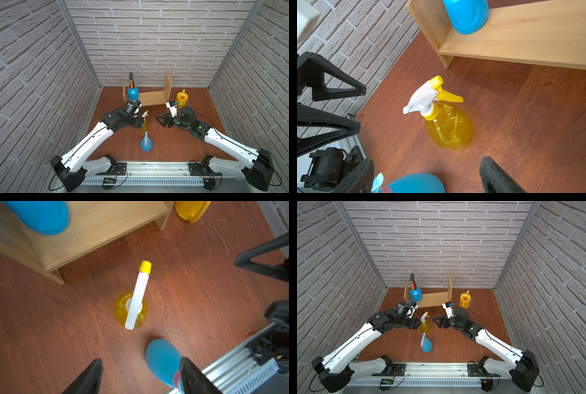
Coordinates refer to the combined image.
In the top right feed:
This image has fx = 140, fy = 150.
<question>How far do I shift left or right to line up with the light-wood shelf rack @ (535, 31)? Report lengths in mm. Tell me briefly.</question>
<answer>Should be 214 millimeters right.</answer>
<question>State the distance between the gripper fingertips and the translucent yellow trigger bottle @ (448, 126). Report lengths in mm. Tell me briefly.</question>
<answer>Roughly 172 millimeters.</answer>
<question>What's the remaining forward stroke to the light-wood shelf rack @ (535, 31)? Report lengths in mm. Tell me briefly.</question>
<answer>About 232 millimeters.</answer>
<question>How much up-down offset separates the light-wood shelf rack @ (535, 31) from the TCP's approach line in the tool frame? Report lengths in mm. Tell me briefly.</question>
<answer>Roughly 60 millimeters up.</answer>
